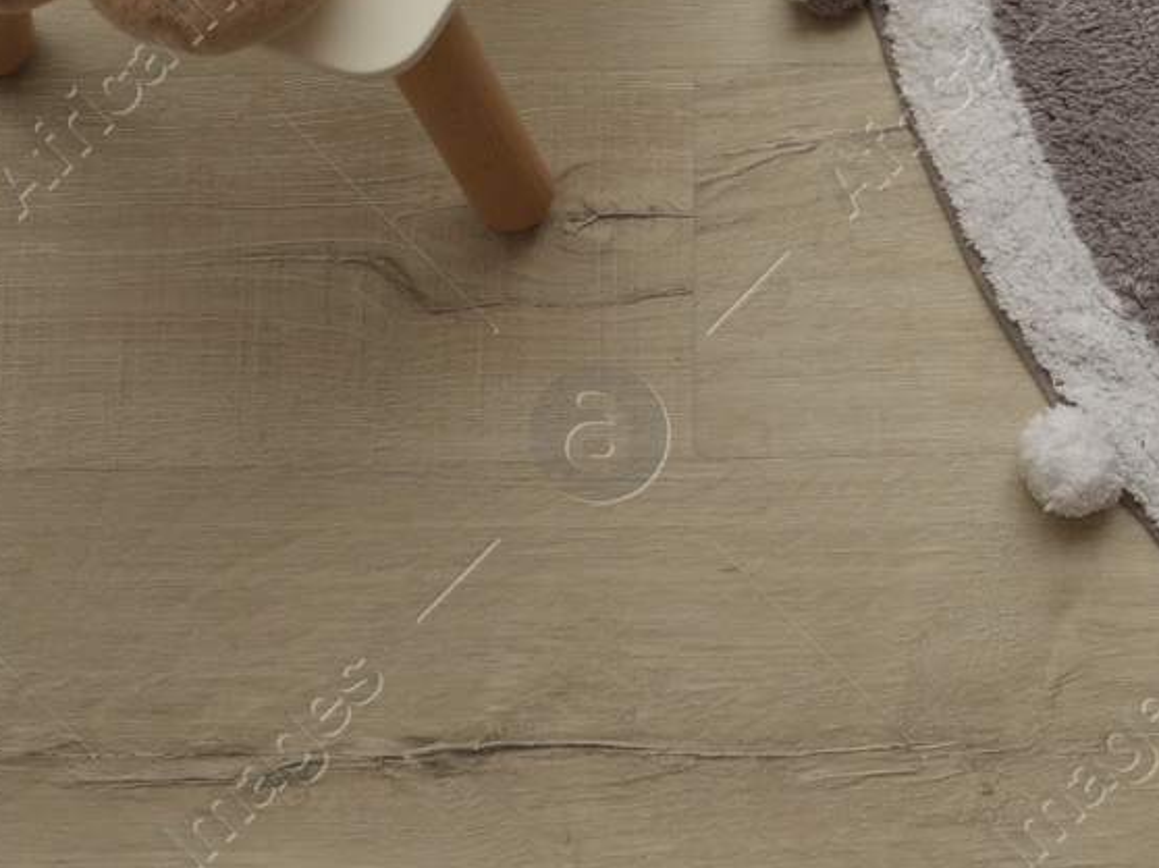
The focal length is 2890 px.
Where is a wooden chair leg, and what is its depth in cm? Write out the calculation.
Pixel: (478, 129)
Endpoints: (433, 42), (532, 225)
Size in pixels = sqrt((532 - 433)^2 + (225 - 42)^2) = 208 px
Real size: about 8.7 cm
Depth = focal length * real size / size in pixels = 2890 * 8.7 / 208 = 120.9 cm
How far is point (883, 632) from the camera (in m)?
1.240
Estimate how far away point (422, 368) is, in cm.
127.2
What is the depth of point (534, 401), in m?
1.268
